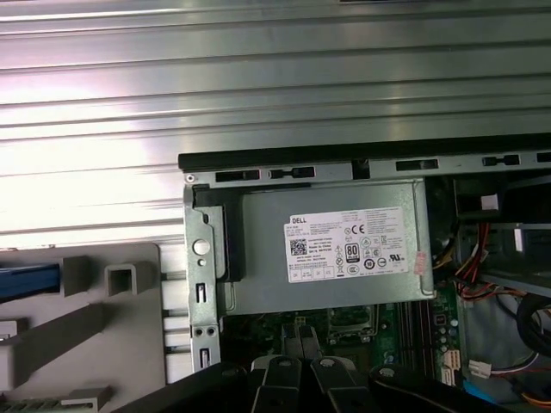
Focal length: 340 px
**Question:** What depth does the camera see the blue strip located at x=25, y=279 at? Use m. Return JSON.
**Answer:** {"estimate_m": 0.280}

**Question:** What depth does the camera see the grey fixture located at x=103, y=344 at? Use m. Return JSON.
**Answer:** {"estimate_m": 0.359}

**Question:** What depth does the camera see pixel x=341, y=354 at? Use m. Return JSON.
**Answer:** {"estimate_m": 0.351}

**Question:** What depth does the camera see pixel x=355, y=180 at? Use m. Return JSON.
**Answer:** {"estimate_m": 0.214}

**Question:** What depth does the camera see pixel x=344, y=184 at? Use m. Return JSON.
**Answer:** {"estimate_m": 0.217}

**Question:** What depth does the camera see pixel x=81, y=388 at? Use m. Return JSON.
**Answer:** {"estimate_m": 0.355}

